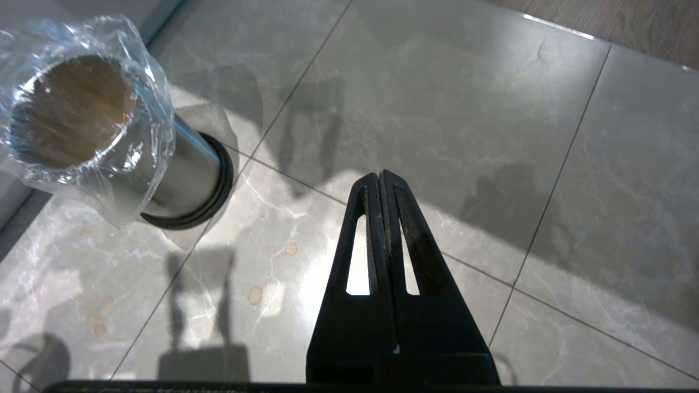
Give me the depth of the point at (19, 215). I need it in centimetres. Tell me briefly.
The point at (19, 215) is at a depth of 77.2 centimetres.
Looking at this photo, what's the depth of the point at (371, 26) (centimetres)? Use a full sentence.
From the lens, the point at (371, 26) is about 83.5 centimetres away.
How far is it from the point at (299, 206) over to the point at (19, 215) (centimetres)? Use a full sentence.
The Euclidean distance from the point at (299, 206) to the point at (19, 215) measures 63.1 centimetres.
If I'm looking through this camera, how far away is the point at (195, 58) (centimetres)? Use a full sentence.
The estimated depth of the point at (195, 58) from the camera is 85.4 centimetres.
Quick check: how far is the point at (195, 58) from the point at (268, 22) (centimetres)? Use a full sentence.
The estimated distance from the point at (268, 22) to the point at (195, 58) is 19.8 centimetres.
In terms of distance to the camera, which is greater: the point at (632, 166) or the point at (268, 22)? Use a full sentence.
Out of the point at (632, 166) and the point at (268, 22), the one further from the camera is the point at (268, 22).
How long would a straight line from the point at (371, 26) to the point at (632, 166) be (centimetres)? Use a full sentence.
The Euclidean distance from the point at (371, 26) to the point at (632, 166) measures 63.3 centimetres.
